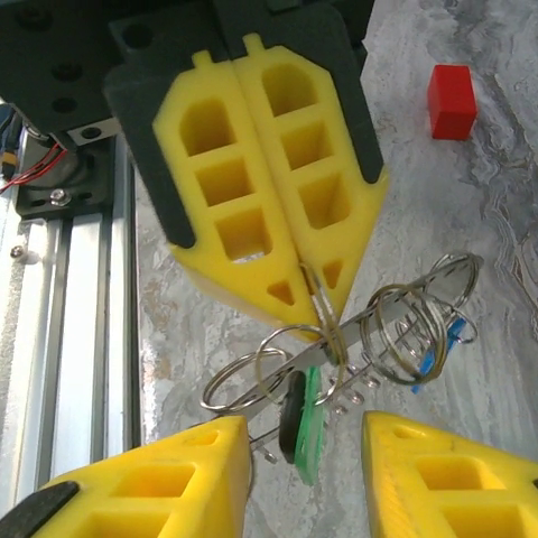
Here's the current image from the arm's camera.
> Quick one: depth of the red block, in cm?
About 35.1 centimetres
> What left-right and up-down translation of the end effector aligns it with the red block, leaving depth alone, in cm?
12.0 centimetres to the right; 4.9 centimetres up
